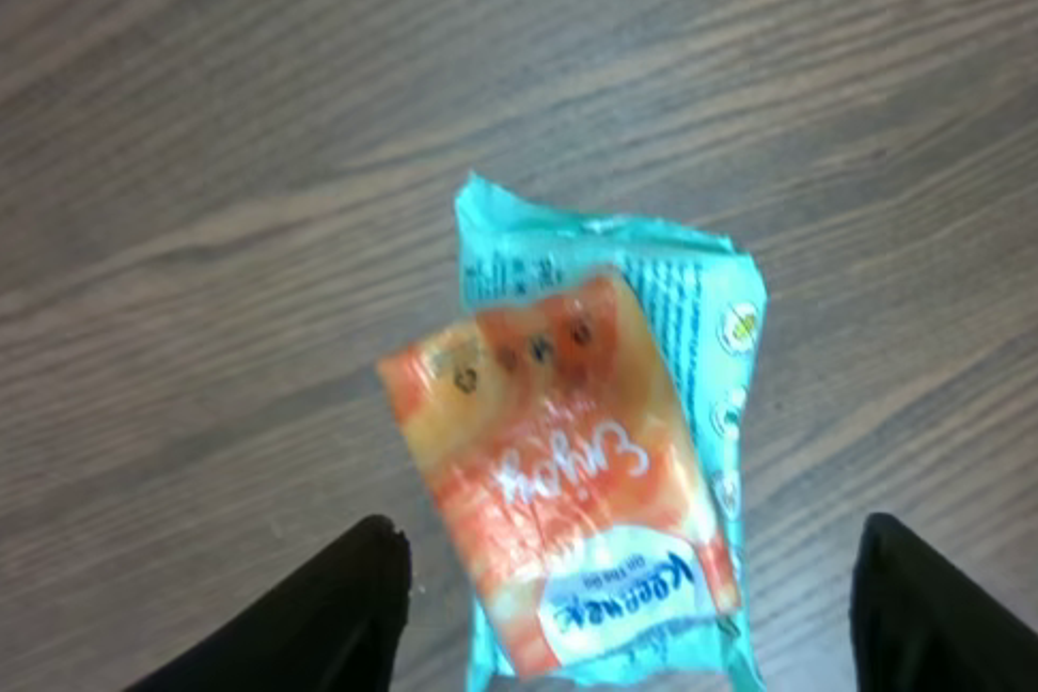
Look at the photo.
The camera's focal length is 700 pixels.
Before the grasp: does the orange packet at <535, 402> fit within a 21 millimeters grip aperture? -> no
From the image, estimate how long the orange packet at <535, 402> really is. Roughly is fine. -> 75 millimeters
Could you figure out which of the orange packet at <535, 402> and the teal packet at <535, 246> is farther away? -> the teal packet
